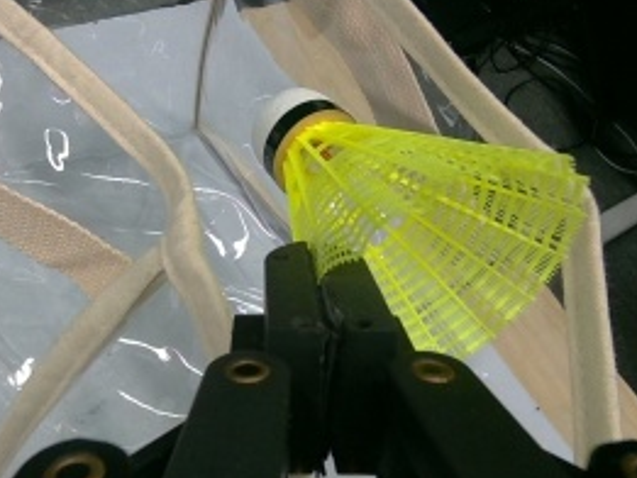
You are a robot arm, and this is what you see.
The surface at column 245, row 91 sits 16 inches from the camera.
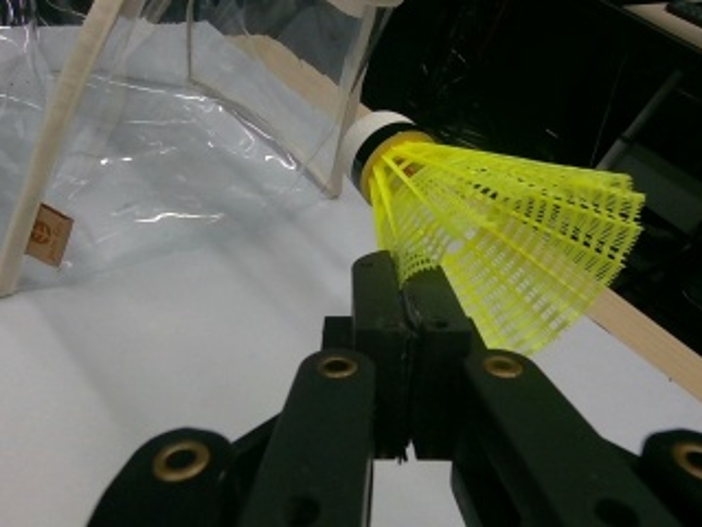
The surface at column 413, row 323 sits 3 inches from the camera.
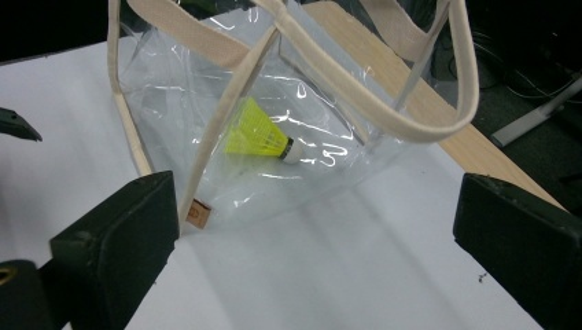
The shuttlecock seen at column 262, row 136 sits 12 inches from the camera.
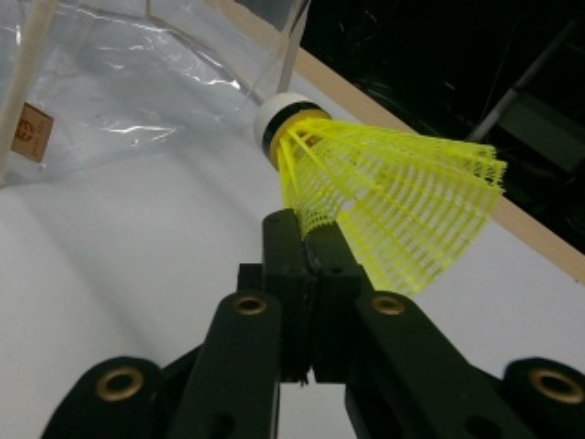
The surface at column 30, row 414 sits 6 inches from the camera.
